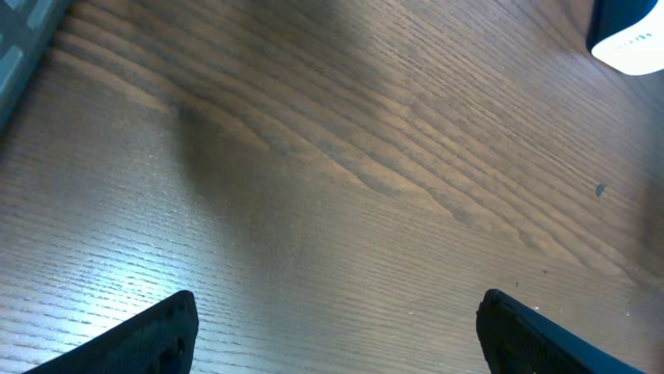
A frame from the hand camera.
How far do you reckon point 328,321 is from point 173,108 in inches? 7 in
How far do you reckon point 299,83 is from point 291,312 in inches? 6 in
How far do you reckon point 463,174 is from point 378,73 in inches? 4 in
In this image, is point 171,70 over 19 in away from the camera? no
